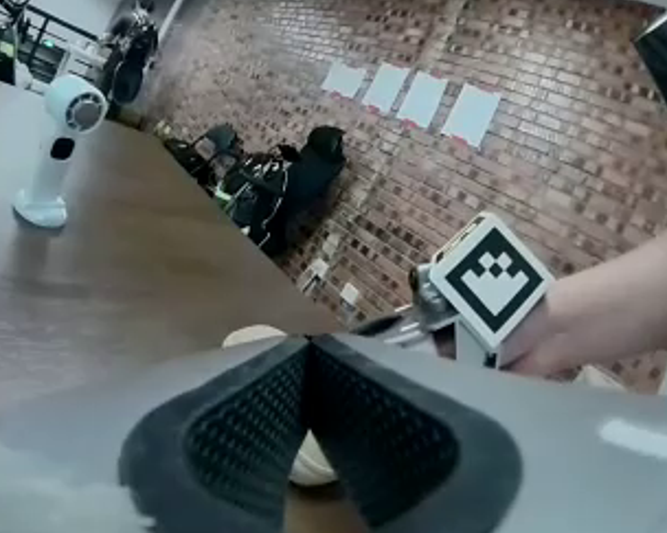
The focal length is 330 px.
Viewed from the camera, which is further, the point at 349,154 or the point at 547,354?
the point at 349,154

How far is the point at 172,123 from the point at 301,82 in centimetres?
178.9

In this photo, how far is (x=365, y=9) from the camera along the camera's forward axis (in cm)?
174.6

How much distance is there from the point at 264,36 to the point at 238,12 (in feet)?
2.446

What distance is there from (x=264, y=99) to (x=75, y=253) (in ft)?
7.502

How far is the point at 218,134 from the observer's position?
7.617ft

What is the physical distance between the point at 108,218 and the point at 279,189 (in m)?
1.188

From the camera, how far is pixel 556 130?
1226 mm

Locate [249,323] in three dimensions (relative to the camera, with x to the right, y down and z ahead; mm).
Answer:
(-103, 74, 418)

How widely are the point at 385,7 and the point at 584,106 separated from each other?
1.335 metres

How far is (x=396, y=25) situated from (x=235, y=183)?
53.30 inches

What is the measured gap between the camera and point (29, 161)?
374 millimetres

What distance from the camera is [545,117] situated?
1244 millimetres

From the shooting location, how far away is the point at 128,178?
55.6 cm

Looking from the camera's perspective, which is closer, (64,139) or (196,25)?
(64,139)

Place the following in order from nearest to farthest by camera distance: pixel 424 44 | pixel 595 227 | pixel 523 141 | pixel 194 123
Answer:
1. pixel 595 227
2. pixel 523 141
3. pixel 424 44
4. pixel 194 123

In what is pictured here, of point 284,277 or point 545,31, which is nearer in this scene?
point 284,277

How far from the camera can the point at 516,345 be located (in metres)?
0.230

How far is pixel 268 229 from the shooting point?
5.404ft

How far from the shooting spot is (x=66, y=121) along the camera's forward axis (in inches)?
10.38

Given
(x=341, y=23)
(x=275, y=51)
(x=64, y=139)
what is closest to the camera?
(x=64, y=139)

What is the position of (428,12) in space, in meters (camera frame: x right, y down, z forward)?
(0.603, -1.412, 1.510)

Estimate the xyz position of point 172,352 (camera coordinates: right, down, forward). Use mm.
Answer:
(-149, 88, 304)
